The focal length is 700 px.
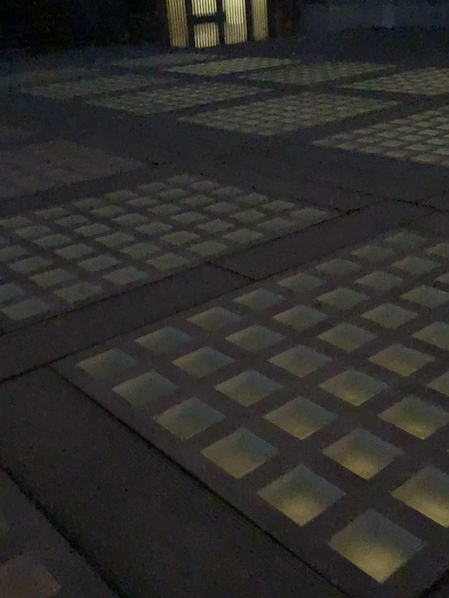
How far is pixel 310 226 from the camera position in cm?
408

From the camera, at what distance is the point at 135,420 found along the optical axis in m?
2.38

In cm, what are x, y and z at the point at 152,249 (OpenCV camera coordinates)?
(-40, -28, 391)

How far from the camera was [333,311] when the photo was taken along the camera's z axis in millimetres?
3043

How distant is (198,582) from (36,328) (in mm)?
1654

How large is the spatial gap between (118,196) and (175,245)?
1.08 metres

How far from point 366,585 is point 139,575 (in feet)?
1.82

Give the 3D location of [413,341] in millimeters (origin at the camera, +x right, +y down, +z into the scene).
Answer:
(741, 168, 2744)

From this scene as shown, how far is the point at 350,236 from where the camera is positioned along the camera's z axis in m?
3.89

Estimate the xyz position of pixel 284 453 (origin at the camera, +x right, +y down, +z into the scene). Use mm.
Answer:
(184, 476, 2170)

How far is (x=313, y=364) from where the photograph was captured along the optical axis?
2641 mm

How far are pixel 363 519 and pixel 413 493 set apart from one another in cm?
18

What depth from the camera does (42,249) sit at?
4.01m

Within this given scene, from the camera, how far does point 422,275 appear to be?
3.33 m

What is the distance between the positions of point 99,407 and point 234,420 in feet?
1.59

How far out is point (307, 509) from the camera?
6.36ft

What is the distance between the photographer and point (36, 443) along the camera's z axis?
7.54 feet
